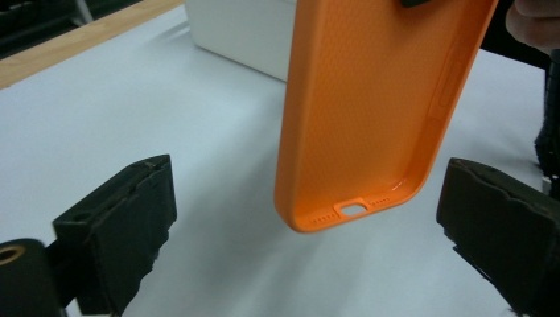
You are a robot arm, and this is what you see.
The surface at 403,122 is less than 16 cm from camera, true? yes
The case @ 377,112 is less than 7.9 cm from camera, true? no
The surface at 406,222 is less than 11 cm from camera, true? no
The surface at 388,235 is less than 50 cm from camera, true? yes
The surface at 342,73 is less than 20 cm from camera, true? yes
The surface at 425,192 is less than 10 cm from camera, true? no
